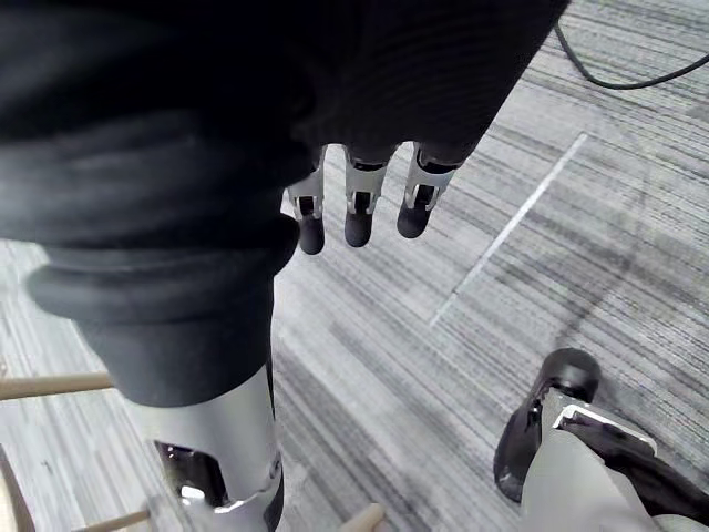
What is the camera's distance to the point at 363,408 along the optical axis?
0.542m

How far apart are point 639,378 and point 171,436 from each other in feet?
1.637

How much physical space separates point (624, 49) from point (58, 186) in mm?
623

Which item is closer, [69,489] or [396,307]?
[396,307]

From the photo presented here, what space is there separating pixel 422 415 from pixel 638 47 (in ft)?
1.866

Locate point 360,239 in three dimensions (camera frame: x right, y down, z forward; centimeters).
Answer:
(1.0, -2.4, 20.4)

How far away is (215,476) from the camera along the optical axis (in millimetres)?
72

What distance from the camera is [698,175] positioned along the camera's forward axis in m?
0.375

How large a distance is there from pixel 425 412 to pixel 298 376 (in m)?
0.237

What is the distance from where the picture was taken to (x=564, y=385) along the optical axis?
378 mm

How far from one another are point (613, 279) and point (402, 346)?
285 mm

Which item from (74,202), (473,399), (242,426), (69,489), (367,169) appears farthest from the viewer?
(69,489)

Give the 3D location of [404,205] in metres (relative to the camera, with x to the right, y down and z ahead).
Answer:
(0.031, -0.037, 0.168)

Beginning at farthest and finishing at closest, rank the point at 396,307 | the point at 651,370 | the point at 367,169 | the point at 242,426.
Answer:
the point at 396,307, the point at 651,370, the point at 367,169, the point at 242,426

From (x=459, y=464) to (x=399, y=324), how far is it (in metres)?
0.211

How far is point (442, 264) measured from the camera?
511 millimetres

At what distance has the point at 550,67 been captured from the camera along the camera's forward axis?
1.529 ft

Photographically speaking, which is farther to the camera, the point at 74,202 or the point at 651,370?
the point at 651,370

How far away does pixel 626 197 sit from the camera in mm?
408

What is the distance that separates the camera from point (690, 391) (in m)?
0.358

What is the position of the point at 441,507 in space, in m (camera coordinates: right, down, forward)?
(0.137, 0.319, 0.468)

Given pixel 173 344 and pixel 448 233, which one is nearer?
pixel 173 344

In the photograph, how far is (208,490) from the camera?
0.241ft
